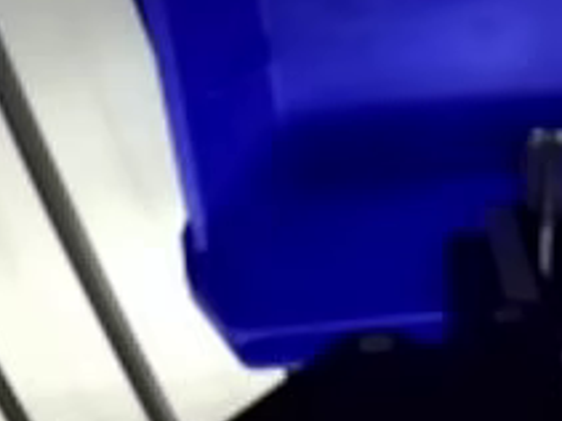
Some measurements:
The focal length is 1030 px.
> Can you measure the point at (x=129, y=59) to the small grey bolt located at (x=550, y=163)? Use a full sentence.
The distance from the point at (x=129, y=59) to the small grey bolt located at (x=550, y=163) is 146 millimeters.
> Find the depth of the small grey bolt located at (x=550, y=163). Use a full sentence.
The distance from the camera to the small grey bolt located at (x=550, y=163) comes out to 168 millimeters.
> Check whether the point at (x=51, y=241) lies at a greater depth than the point at (x=201, y=241). True or false?
true
> How far is the point at (x=51, y=241) from the point at (x=560, y=385)? Use a full sentence.
A string stretched from the point at (x=51, y=241) to the point at (x=560, y=385) would measure 218 millimeters.
